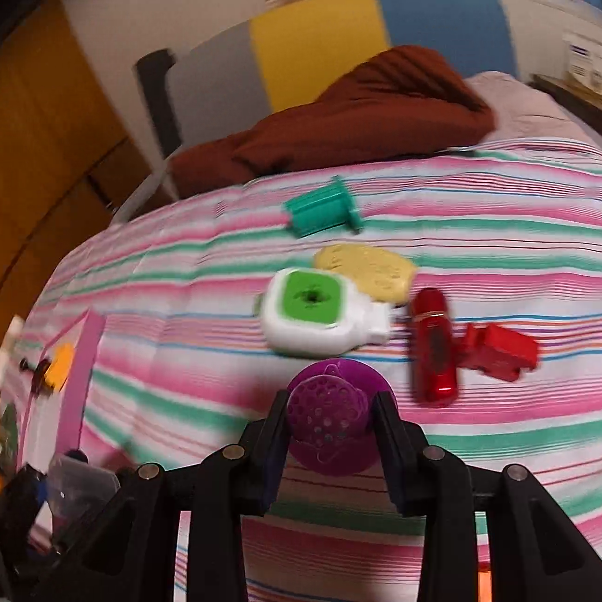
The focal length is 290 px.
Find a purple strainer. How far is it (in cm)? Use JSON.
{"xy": [334, 418], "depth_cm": 10.0}
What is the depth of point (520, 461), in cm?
11.9
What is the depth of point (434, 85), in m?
0.276
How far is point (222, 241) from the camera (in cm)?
29.2
